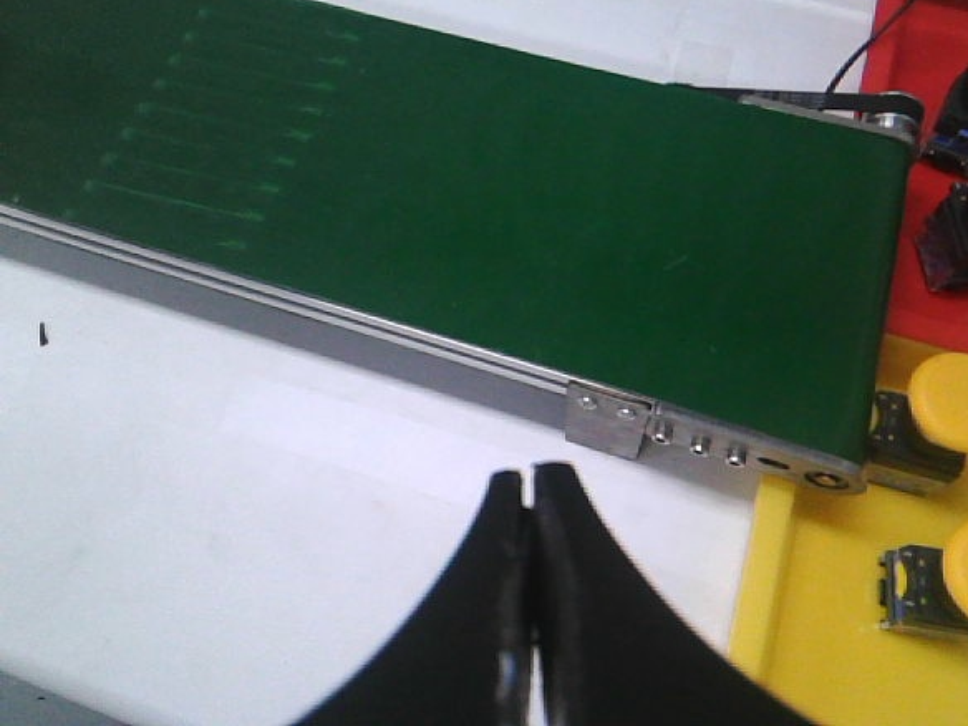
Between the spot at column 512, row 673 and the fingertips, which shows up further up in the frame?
The fingertips are further up in the frame.
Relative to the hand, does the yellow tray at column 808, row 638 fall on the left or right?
Right, that's it.
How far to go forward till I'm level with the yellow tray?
Roughly 16.8 centimeters ahead of the tips.
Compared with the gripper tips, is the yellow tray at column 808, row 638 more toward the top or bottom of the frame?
The yellow tray at column 808, row 638 is nearer the bottom of the frame than the gripper tips.
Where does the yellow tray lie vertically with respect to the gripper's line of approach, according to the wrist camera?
Just 17.1 centimeters down.
